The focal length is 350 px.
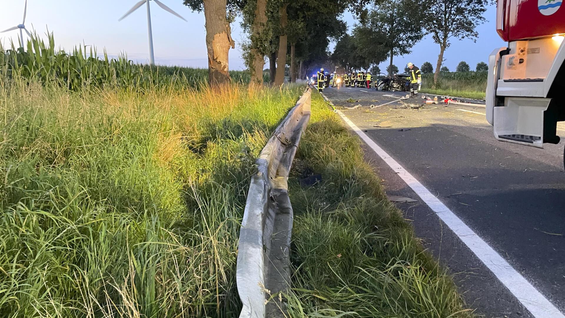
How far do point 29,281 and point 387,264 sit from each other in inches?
72.6

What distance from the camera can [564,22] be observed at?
2969 mm

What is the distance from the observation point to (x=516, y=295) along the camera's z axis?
202cm

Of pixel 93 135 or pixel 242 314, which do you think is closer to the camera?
pixel 242 314

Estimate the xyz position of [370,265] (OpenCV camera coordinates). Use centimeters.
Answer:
(53, 65, 211)

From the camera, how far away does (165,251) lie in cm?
179

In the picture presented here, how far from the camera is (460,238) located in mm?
2695

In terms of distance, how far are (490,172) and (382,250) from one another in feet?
9.31

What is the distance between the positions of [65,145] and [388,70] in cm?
5164

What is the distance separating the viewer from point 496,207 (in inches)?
130

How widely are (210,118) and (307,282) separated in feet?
13.8

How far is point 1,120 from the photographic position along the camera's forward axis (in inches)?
112

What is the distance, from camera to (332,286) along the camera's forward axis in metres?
1.95

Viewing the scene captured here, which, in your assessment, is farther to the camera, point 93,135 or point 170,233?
point 93,135

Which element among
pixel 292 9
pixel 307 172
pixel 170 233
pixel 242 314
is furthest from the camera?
pixel 292 9

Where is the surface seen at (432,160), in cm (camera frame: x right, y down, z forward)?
(220, 2, 511)

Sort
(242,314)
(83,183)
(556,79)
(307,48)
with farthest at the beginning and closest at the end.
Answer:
1. (307,48)
2. (556,79)
3. (83,183)
4. (242,314)

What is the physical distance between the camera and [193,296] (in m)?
1.67

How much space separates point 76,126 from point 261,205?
7.22ft

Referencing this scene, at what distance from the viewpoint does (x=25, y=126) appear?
9.68 ft

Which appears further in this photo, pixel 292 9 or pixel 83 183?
pixel 292 9

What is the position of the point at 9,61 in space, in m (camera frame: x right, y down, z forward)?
(-4.57, -1.63, 5.85)

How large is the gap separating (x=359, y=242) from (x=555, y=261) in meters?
1.32
